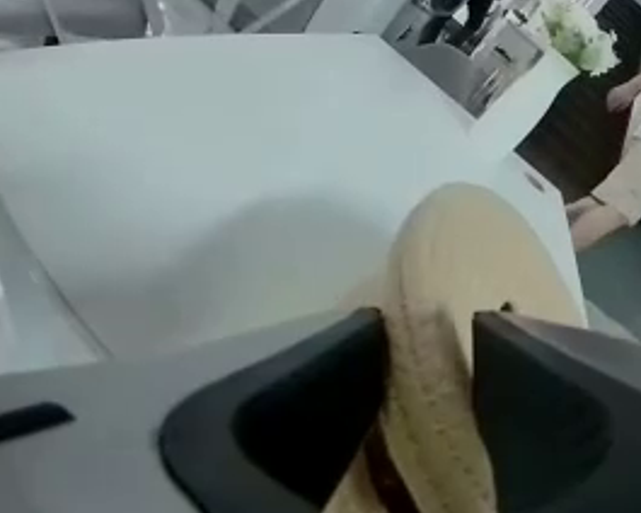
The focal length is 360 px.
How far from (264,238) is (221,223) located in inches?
1.26

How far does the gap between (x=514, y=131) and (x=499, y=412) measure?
2.067 ft

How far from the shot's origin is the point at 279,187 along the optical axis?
1.018ft

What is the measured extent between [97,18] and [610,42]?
3.976 ft

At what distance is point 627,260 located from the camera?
2.364 m

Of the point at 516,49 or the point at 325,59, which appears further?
the point at 516,49

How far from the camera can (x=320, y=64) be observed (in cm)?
49.6

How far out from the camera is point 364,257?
310 mm

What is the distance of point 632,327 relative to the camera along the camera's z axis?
167.4 centimetres

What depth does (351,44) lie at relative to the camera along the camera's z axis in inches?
24.29

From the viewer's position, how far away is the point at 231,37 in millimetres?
407

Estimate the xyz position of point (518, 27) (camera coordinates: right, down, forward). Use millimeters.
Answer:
(1606, -1856, 2301)

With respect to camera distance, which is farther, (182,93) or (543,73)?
(543,73)

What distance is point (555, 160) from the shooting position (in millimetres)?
2871

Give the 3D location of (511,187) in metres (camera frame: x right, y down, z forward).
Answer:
(0.335, -0.110, 0.581)

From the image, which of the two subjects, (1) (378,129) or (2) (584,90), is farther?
(2) (584,90)

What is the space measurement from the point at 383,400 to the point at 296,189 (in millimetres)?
227
